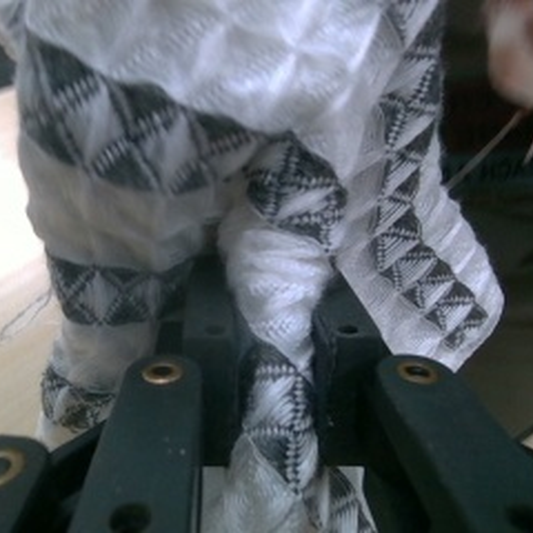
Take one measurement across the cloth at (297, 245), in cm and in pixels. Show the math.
Real size: about 9.4 cm
Endpoints: (53, 283), (461, 221)
Apparent size = sqrt((461 - 53)^2 + (283 - 221)^2) = 413 px
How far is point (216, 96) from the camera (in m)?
0.072
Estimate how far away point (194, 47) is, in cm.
7.2
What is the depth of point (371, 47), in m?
0.078
